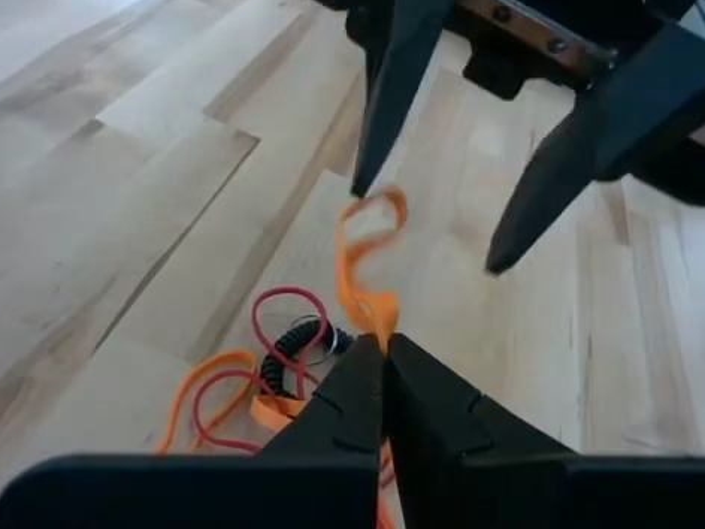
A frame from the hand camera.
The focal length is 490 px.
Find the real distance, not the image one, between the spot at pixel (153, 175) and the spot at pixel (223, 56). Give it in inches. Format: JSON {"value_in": 5.5}
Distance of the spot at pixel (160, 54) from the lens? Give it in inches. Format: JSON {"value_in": 13.1}
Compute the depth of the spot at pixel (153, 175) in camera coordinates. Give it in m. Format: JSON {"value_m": 0.264}
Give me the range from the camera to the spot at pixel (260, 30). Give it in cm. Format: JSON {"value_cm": 39.1}
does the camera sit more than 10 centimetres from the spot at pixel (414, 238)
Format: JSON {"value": true}
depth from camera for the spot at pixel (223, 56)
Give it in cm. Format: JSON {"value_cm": 35.3}
